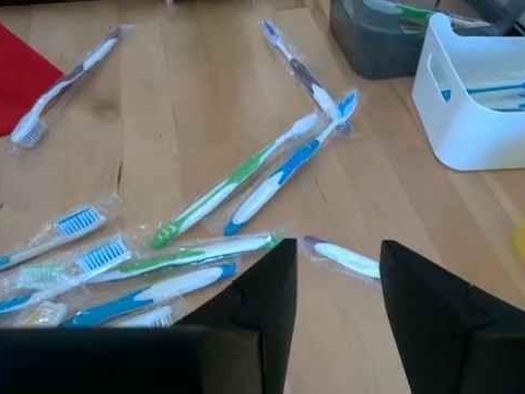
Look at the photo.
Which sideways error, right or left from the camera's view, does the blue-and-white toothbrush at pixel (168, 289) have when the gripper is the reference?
Left
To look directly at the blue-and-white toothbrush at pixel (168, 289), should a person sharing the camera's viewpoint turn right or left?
Left
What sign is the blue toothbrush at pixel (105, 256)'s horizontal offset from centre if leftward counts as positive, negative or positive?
Positive
